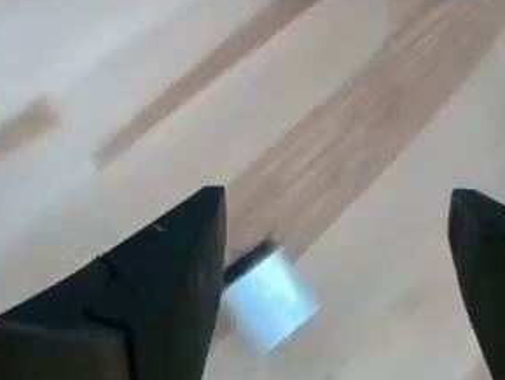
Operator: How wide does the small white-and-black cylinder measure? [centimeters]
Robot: 3 cm.
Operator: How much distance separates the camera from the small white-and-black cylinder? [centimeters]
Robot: 21 cm.
